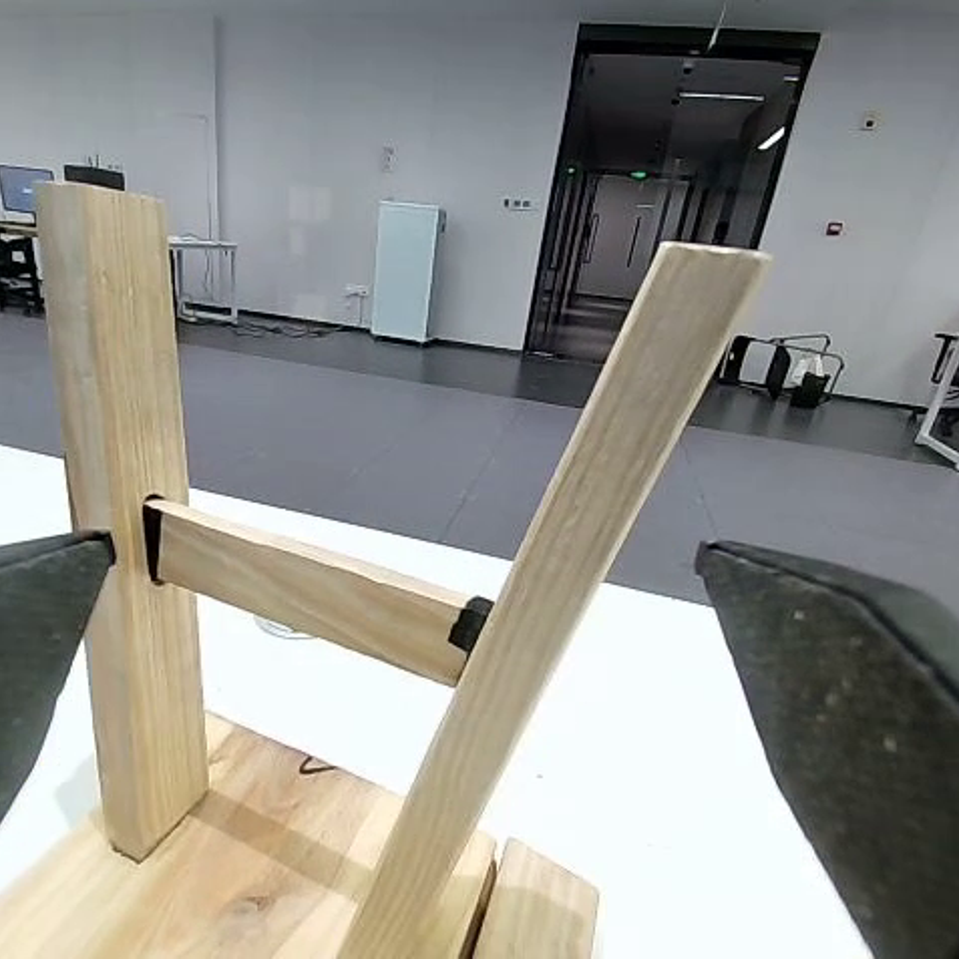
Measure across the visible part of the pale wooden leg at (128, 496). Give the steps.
Physical span ≈ 20.6 cm
Edge pixels: (98, 189), (162, 837)
Span in pixels = √((162 - 98)² + (837 - 189)²) = 651 px
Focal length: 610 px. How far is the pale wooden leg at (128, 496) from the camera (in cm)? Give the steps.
Distance = focal length · physical span / span in pixels = 610 · 20.6 / 651 = 19.3 cm
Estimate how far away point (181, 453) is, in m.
0.207
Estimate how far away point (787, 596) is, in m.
0.074
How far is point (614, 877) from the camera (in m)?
0.245
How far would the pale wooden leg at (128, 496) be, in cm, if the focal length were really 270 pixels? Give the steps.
Distance = focal length · physical span / span in pixels = 270 · 20.6 / 651 = 8.5 cm
